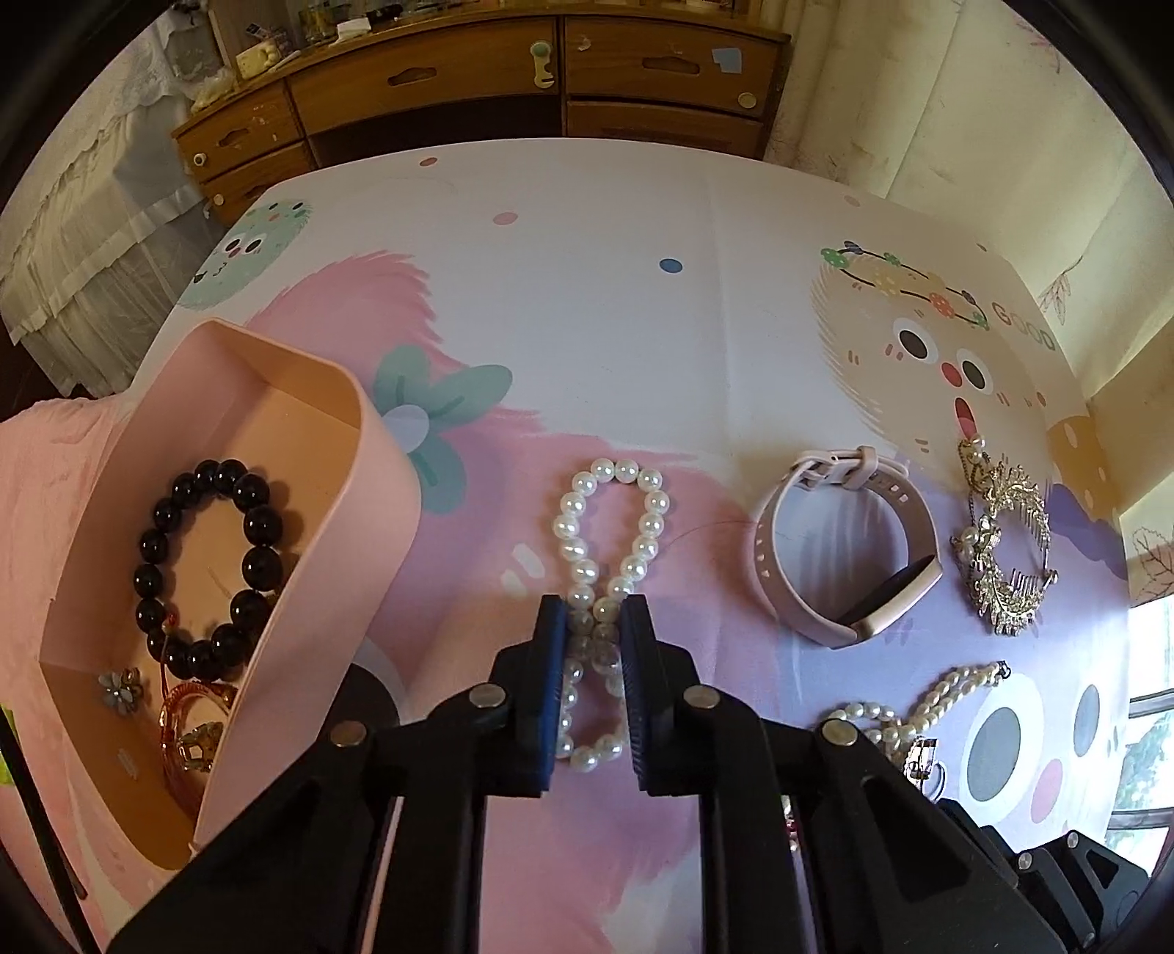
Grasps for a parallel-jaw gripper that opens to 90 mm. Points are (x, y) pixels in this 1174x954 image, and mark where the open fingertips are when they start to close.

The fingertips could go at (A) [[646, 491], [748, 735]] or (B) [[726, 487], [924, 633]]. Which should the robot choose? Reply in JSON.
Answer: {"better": "B", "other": "misses"}

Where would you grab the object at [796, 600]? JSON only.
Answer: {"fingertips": [[786, 439], [886, 650]]}

